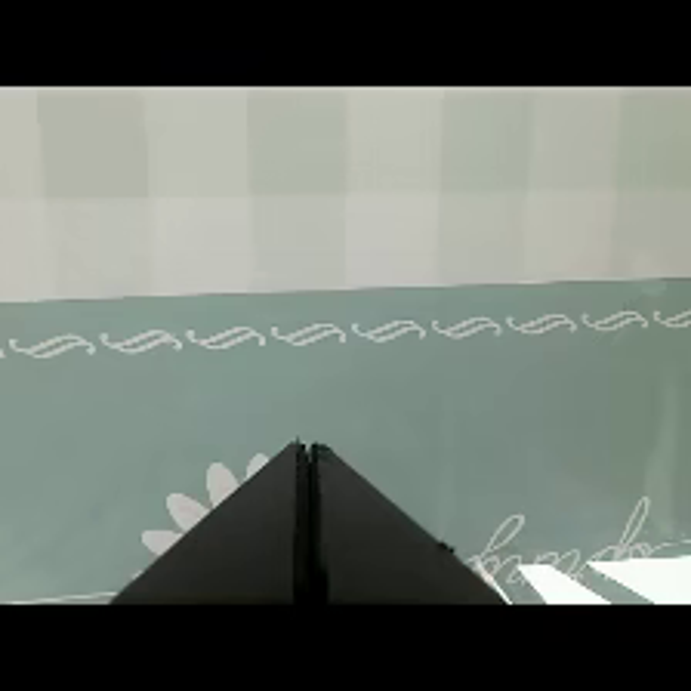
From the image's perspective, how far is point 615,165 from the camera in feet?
1.05

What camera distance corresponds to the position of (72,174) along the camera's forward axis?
0.29 metres

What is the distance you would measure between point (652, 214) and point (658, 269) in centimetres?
2.5

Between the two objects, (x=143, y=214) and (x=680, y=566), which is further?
(x=680, y=566)

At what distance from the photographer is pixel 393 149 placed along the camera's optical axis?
0.997ft

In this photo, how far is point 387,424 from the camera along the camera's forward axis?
330 millimetres

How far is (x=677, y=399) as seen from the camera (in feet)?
1.15

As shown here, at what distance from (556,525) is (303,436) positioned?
132mm

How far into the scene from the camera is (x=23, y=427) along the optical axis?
306 millimetres

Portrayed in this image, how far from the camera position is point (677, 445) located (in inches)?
13.97

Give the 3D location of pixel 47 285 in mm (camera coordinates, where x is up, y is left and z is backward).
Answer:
(29, 109, -295)

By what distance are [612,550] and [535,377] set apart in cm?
10.0

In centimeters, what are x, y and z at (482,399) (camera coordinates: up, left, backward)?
(-1.9, -7.2, -33.4)

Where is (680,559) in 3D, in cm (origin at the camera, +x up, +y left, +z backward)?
(-10.1, -17.8, -36.9)

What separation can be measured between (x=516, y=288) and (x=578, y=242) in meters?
0.03

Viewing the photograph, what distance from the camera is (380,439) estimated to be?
0.33 metres

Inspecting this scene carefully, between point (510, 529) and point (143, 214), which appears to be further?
point (510, 529)

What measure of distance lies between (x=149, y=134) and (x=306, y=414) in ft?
0.43

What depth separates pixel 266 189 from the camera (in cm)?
30.0

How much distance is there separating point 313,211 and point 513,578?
0.654 ft
